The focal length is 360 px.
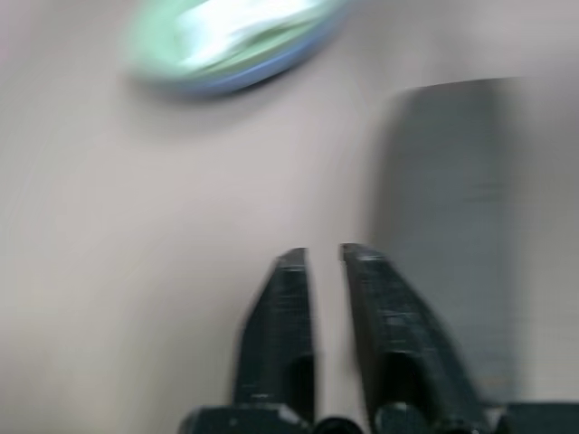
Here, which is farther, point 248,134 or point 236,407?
point 248,134

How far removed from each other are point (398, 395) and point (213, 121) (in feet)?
0.759

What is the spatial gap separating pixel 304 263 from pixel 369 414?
0.035 m

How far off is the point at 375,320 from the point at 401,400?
15mm

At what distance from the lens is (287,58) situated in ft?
0.783

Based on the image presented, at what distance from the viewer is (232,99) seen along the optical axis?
0.263 metres

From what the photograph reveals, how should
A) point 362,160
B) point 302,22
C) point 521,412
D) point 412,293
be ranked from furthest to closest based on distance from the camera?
point 302,22 → point 362,160 → point 412,293 → point 521,412

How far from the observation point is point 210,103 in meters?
0.268

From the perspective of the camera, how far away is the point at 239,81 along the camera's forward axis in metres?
0.245

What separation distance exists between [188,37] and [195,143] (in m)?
0.103

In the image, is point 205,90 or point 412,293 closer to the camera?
point 412,293

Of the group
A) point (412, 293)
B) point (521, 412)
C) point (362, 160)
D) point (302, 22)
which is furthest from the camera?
point (302, 22)

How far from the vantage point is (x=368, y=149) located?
20.7cm

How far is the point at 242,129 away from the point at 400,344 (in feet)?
0.683

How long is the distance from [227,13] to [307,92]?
0.102 metres

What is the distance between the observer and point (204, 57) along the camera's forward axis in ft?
0.865

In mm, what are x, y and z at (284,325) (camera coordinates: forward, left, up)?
(68, 1, -21)

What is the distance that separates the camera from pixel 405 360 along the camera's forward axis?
0.207 feet

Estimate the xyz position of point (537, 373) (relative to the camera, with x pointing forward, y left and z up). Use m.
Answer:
(0.125, -0.088, -0.055)

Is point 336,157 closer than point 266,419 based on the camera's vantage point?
No

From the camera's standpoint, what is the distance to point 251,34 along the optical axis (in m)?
0.258

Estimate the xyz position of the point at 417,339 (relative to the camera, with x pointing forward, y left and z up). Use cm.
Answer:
(6.5, -2.3, -2.2)

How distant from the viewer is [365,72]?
23.5cm
